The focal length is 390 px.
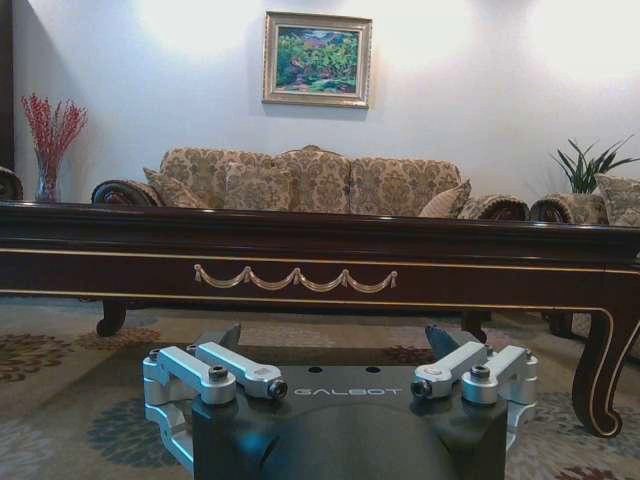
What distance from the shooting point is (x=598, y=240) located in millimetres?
884

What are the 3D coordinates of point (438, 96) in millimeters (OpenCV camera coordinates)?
(933, -1109, 2947)

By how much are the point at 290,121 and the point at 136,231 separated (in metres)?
2.255

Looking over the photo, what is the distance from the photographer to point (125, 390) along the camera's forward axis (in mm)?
1091

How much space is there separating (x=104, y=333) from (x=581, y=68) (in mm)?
3644

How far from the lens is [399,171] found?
265.6cm

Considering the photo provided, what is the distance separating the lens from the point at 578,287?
35.72 inches

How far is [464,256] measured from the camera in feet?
2.920

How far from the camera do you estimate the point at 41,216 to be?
0.837m

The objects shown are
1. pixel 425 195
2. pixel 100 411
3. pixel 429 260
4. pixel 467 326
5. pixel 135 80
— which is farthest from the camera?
pixel 135 80

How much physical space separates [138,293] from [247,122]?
7.461 feet

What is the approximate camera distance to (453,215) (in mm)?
2232

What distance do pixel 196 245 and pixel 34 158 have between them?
2.747 m

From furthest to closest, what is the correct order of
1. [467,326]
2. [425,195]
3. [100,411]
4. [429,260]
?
[425,195] → [467,326] → [100,411] → [429,260]

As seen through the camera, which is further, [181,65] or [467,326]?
[181,65]

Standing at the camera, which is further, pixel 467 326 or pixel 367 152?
pixel 367 152

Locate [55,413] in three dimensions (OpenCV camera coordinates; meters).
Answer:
(-0.637, 0.419, 0.952)

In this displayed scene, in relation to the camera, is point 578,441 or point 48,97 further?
point 48,97

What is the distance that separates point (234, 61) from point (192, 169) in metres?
0.920

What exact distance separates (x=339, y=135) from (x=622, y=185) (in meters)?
1.791

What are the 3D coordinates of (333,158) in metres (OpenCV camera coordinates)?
(0.127, -0.585, 2.711)

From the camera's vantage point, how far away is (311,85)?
2.910m

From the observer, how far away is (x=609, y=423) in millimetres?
942
